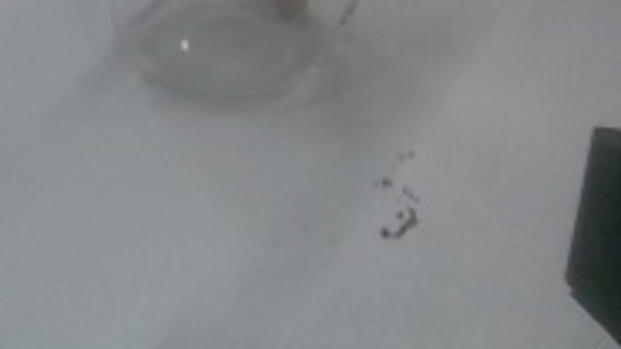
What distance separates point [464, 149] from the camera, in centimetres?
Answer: roughly 20.7 centimetres
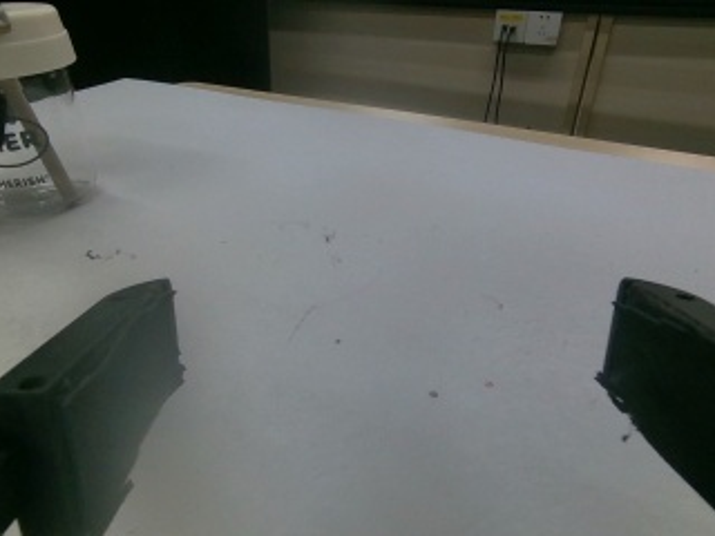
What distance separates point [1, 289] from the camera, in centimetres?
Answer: roughly 23.6 centimetres
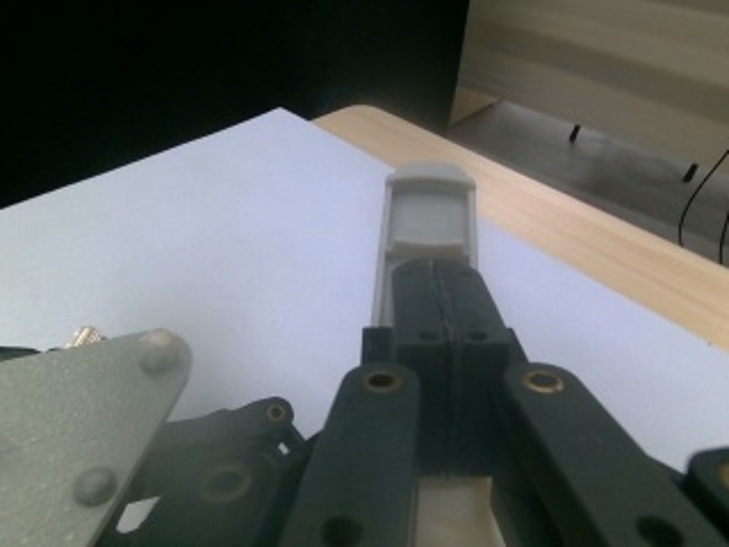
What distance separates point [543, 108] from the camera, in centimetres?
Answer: roughly 138.3 centimetres
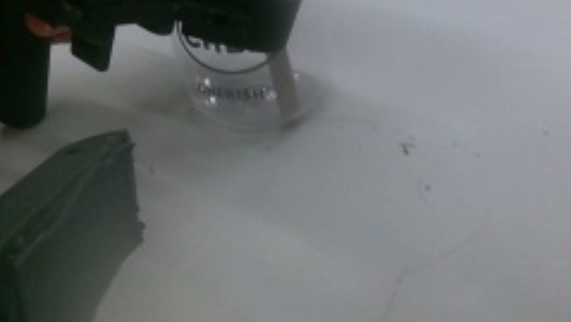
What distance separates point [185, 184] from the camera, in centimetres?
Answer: roughly 21.1 centimetres
